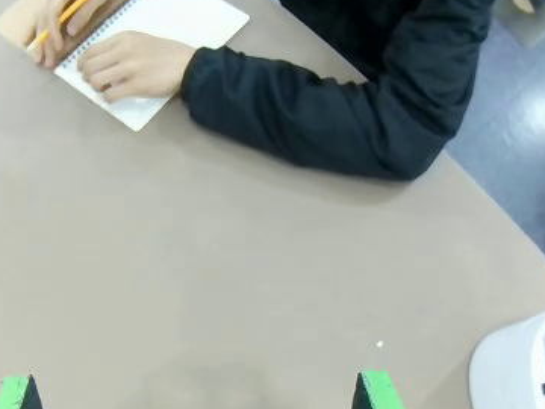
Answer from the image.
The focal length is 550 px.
- Say whether the point at 52,71 is located less than 150 cm from the camera that shot this.
- yes
- Need depth of the point at 297,340 from the camera. Roughly is fine.
- 54 cm
- Please report the distance between the lens and the point at 26,156. Roughly is fine.
- 59 cm
- Which is the far one, the point at 411,123 or the point at 333,68?
- the point at 333,68
- Between the point at 329,359 and the point at 297,340, how far is it? Roughly is fine.
- 4 cm
